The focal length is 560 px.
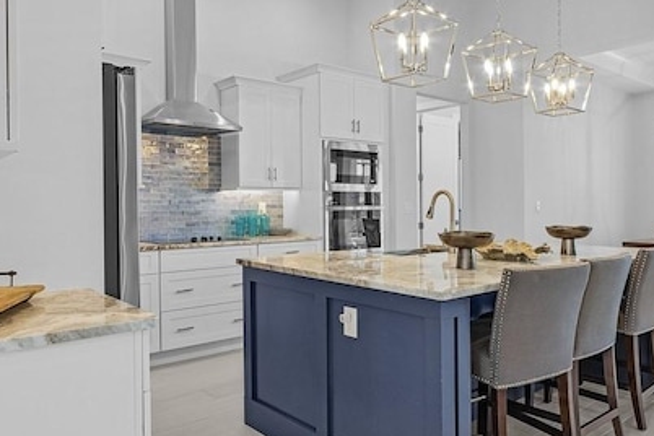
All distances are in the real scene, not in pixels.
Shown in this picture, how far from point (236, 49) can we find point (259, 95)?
0.58 meters

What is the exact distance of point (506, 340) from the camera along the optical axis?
209cm

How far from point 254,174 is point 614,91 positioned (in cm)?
563

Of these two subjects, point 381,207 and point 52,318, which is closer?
point 52,318

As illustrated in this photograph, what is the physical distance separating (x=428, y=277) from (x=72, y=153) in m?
1.62

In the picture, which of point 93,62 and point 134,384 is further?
point 93,62

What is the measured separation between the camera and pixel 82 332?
1.50m

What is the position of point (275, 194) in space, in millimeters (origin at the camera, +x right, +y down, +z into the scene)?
(-493, -236, 5546)

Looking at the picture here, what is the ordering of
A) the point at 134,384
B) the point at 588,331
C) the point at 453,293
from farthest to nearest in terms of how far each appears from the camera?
the point at 588,331
the point at 453,293
the point at 134,384

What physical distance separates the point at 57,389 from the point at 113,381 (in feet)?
0.44

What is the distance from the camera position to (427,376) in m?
2.08

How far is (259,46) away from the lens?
213 inches

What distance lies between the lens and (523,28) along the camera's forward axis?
565 cm

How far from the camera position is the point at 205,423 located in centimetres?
320

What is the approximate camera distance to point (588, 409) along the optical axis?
10.6 ft

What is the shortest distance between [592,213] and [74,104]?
267 inches

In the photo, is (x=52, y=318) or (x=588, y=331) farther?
(x=588, y=331)

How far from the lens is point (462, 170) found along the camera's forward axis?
6420 mm

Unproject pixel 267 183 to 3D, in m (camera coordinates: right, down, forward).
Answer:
(-0.52, -0.32, 5.04)

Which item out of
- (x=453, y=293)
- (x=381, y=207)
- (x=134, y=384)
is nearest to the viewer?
(x=134, y=384)

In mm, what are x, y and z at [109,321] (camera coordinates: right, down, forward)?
(-589, 280, 1582)

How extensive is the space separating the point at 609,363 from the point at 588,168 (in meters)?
5.19

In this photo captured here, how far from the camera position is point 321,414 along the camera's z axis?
258 centimetres
